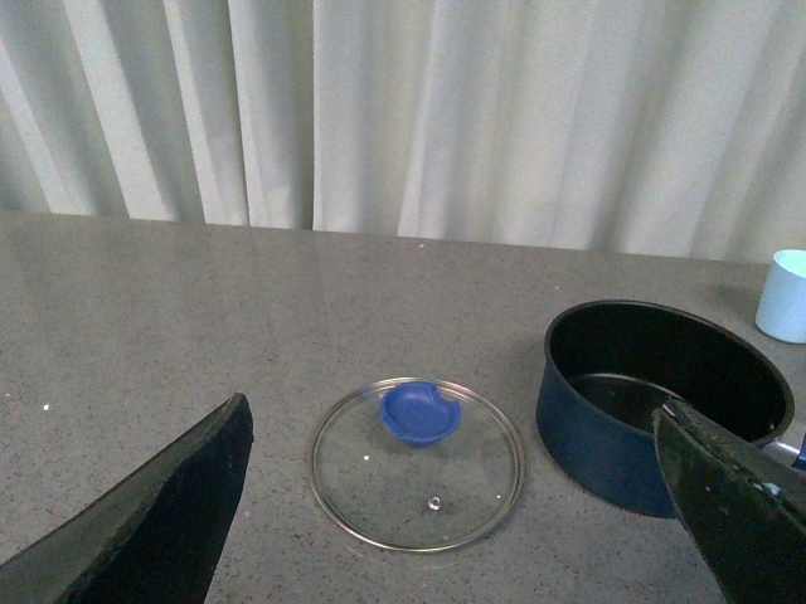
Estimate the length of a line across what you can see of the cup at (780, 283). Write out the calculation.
Physical span ≈ 9.8 cm
Edges: (780, 251), (780, 340)
Span in the image = 340 - 251 = 89 px
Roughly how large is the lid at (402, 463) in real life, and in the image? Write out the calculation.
Physical span ≈ 16.5 cm
Edges: (313, 454), (523, 476)
Span in the image = √((523 - 313)² + (476 - 454)²) = 211 px
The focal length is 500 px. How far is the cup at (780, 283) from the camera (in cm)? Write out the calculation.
Depth = focal length · physical span / span in the image = 500 · 9.8 / 89 = 55.1 cm
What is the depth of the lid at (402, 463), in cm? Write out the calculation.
Depth = focal length · physical span / span in the image = 500 · 16.5 / 211 = 39.1 cm
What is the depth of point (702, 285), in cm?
65.2
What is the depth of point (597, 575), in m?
0.320
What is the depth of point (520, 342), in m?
0.535
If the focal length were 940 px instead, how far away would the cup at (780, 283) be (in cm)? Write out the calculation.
Depth = focal length · physical span / span in the image = 940 · 9.8 / 89 = 103.5 cm
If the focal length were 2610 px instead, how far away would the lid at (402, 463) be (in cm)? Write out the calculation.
Depth = focal length · physical span / span in the image = 2610 · 16.5 / 211 = 204.1 cm
